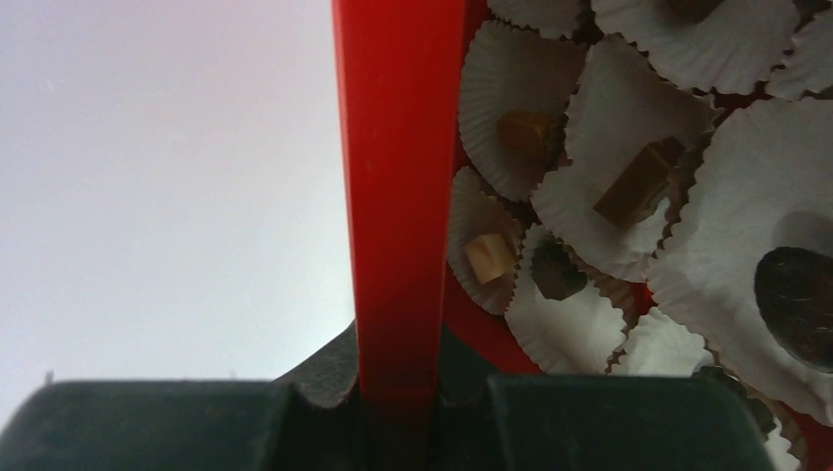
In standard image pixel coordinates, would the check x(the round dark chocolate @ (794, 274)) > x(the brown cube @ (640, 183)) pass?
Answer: Yes
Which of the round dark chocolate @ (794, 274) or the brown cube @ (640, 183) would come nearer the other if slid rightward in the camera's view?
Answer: The brown cube
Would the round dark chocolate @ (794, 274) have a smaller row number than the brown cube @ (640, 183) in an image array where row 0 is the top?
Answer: No
